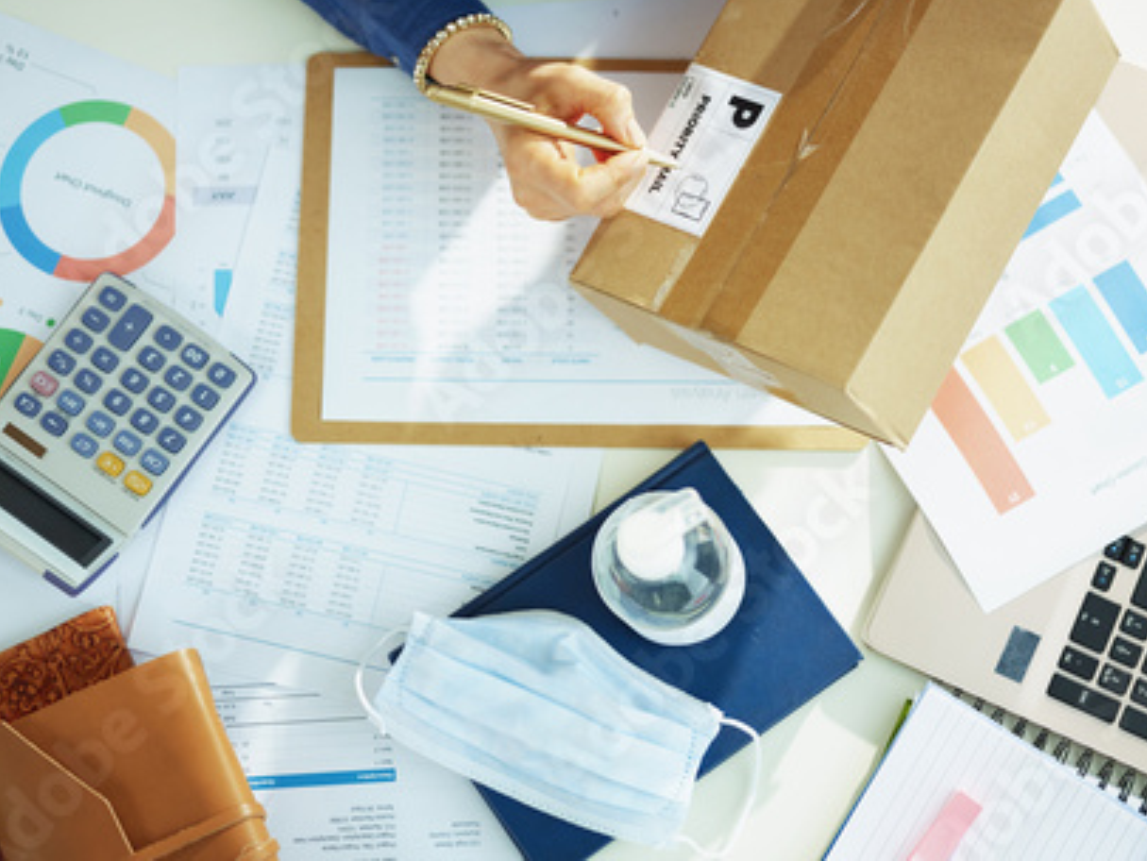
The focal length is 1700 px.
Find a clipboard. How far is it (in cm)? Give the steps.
Pixel: (463, 431)
Opposite edges: (298, 239), (859, 448)
Size in the image = sqrt((859 - 298)^2 + (448 - 239)^2) = 599 px
Actual size: about 33.4 cm
Depth = focal length * actual size / size in the image = 1700 * 33.4 / 599 = 94.8 cm
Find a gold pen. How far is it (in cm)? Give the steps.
Pixel: (531, 120)
Opposite edges: (426, 86), (678, 165)
Size in the image = sqrt((678 - 426)^2 + (165 - 86)^2) = 264 px
Actual size: about 12.7 cm
Depth = focal length * actual size / size in the image = 1700 * 12.7 / 264 = 81.8 cm
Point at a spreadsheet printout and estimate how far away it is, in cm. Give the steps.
Pixel: (329, 508)
Opposite edges: (267, 168), (369, 644)
Size in the image = sqrt((369 - 267)^2 + (644 - 168)^2) = 487 px
Actual size: about 26.6 cm
Depth = focal length * actual size / size in the image = 1700 * 26.6 / 487 = 92.9 cm
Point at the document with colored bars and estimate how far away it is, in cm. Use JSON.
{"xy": [1086, 386], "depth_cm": 93.0}
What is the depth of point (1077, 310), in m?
0.937
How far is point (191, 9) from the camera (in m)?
0.997
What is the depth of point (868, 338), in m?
0.779
